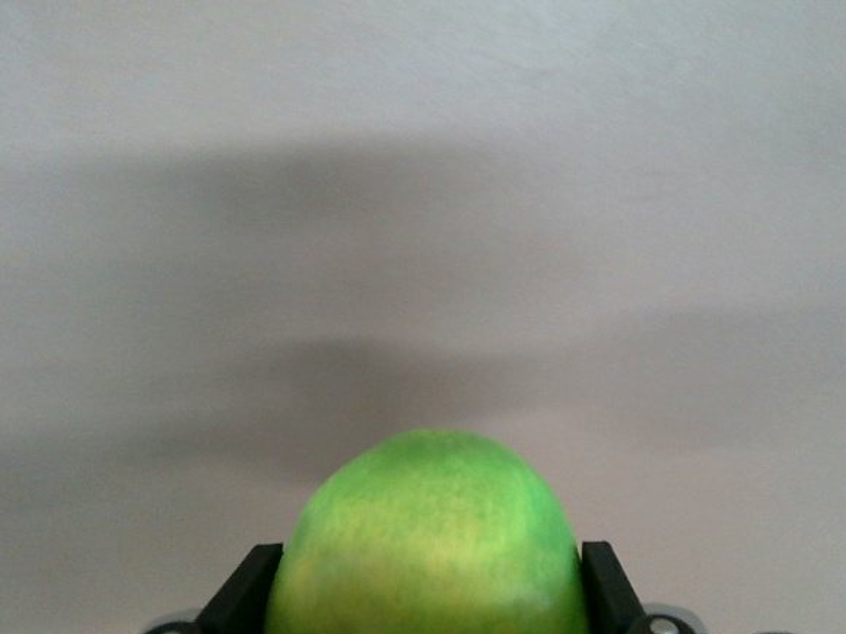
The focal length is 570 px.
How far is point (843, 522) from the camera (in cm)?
33.9
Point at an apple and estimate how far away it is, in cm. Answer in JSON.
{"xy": [429, 572], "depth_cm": 11.6}
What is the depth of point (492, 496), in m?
0.131
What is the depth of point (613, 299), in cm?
27.2
